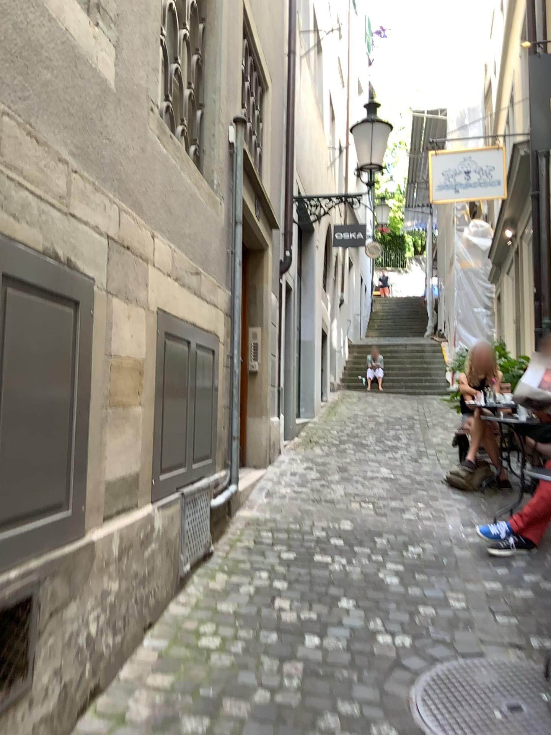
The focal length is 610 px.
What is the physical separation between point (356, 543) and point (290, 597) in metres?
0.92

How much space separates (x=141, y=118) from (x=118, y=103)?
25cm

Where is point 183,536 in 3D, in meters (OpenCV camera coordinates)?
(-0.47, 0.87, 3.08)

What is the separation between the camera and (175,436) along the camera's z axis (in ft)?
9.99

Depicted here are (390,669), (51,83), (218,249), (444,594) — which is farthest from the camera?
(218,249)

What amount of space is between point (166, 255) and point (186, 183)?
21.7 inches

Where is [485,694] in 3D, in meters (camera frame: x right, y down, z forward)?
(0.77, 1.21, 2.25)

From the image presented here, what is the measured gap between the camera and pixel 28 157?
1.70 meters

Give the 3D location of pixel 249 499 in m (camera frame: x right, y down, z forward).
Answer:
(-0.21, 1.02, 4.64)

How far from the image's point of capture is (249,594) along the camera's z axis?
299 cm

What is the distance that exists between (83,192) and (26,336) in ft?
2.00

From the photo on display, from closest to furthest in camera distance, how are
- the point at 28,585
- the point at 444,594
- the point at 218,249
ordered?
1. the point at 28,585
2. the point at 444,594
3. the point at 218,249

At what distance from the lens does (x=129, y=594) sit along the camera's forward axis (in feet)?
7.81

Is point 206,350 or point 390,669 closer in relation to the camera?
point 390,669

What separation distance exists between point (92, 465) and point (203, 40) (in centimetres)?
305

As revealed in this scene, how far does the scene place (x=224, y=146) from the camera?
4227 millimetres

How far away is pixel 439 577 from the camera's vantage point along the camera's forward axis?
10.9 ft

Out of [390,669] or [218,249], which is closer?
[390,669]

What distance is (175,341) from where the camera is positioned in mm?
3053

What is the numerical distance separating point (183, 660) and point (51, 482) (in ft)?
3.28

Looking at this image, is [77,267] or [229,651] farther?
[229,651]

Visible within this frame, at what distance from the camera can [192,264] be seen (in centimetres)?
332

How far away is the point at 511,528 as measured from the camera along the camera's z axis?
3.66m
